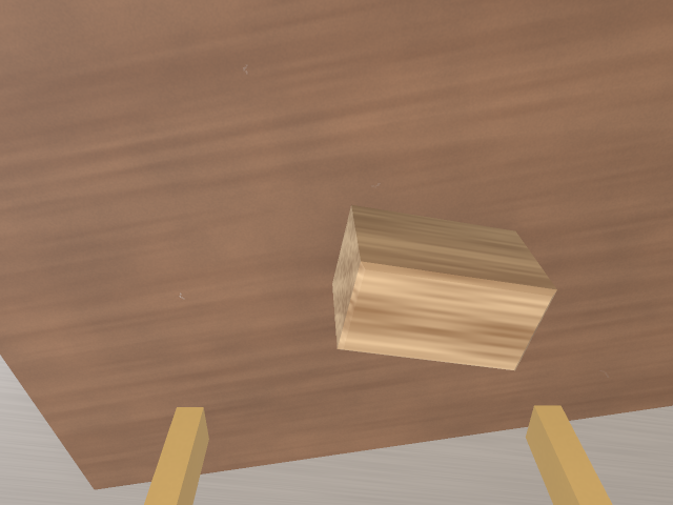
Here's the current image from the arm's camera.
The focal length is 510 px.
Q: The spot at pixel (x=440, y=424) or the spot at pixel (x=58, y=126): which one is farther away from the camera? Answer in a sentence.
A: It's the spot at pixel (x=440, y=424).
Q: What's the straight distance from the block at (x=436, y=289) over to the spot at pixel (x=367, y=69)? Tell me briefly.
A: Close to 6.6 centimeters.
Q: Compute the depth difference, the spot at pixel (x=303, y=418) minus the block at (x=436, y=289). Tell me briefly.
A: Something like 8.0 centimeters.
